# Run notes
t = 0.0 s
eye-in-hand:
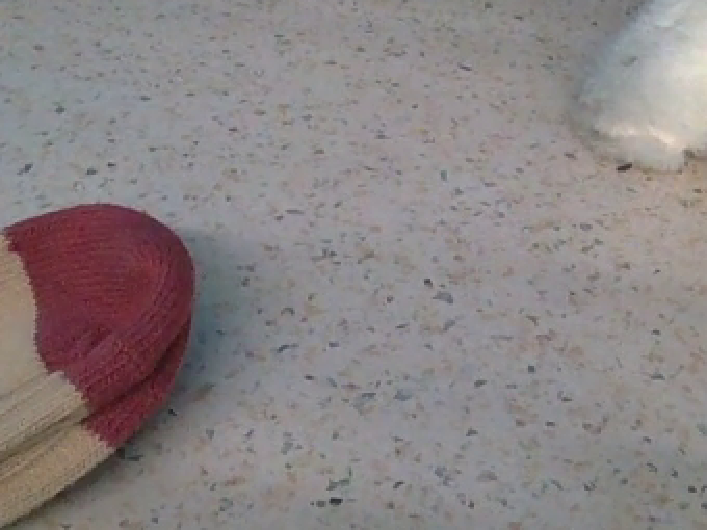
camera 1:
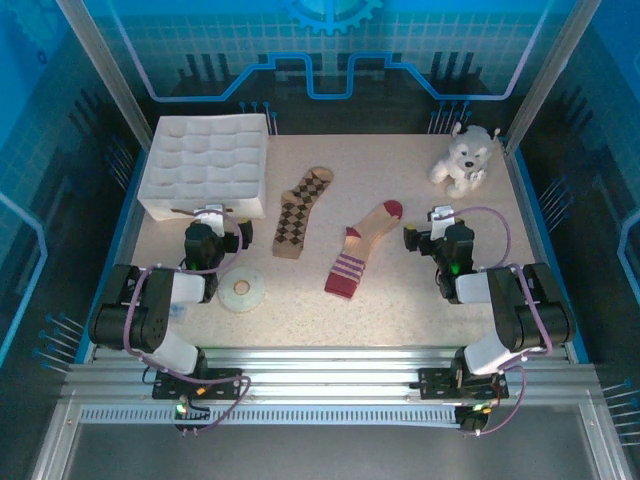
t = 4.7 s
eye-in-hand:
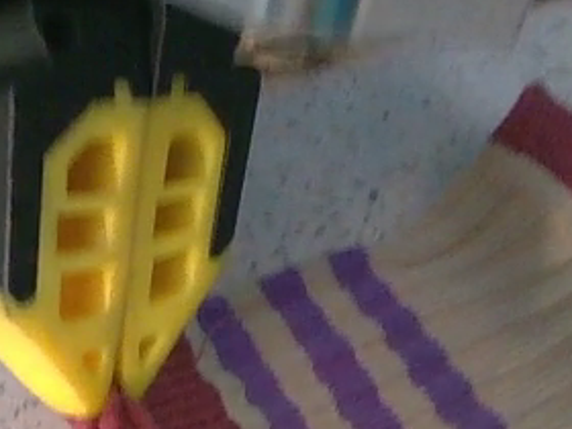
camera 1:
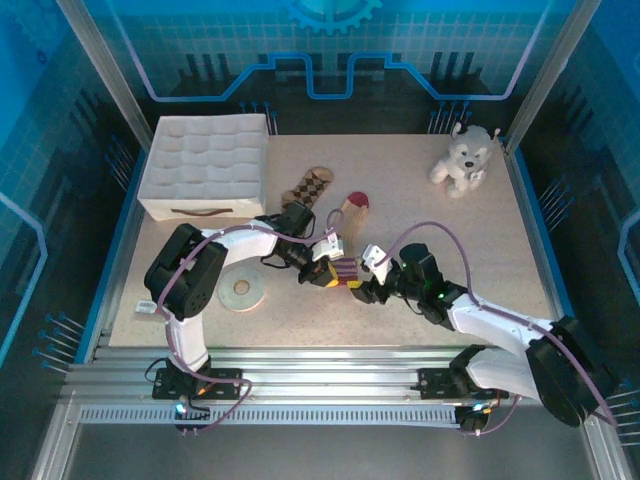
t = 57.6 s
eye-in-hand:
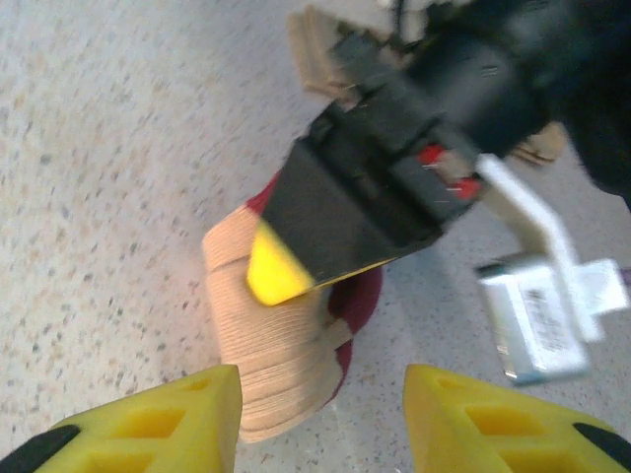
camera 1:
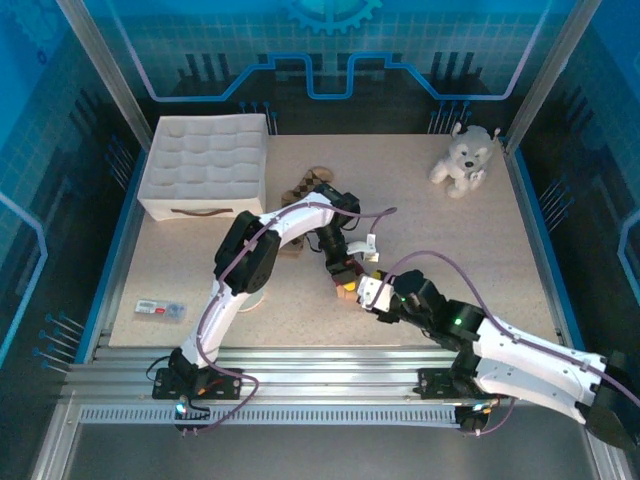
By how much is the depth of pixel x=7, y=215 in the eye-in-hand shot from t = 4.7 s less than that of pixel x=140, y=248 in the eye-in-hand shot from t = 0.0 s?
0.078 m
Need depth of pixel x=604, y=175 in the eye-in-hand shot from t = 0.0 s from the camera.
0.266 m
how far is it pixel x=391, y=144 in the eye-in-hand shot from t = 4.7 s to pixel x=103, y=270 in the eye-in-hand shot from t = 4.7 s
0.147 m
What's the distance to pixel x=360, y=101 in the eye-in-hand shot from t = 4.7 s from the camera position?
0.275 m
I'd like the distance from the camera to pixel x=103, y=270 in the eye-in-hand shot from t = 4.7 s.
0.138 m
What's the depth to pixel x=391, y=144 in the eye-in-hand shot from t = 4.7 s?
0.266 m
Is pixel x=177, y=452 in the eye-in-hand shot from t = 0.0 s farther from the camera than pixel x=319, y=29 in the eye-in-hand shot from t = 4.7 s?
yes
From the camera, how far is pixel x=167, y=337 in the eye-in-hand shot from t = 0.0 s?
0.178 m
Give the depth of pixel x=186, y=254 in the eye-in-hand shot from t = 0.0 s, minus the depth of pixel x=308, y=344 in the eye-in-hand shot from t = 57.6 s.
0.028 m
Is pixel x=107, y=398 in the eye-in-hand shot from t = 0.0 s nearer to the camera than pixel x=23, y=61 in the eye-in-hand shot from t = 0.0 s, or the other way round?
pixel x=107, y=398 in the eye-in-hand shot from t = 0.0 s
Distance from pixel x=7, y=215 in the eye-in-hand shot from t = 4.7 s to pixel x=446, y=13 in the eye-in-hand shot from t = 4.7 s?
0.071 m
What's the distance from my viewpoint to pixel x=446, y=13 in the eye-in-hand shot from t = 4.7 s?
0.083 m
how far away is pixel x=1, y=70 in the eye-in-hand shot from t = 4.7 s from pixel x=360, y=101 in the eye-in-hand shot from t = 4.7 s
0.169 m
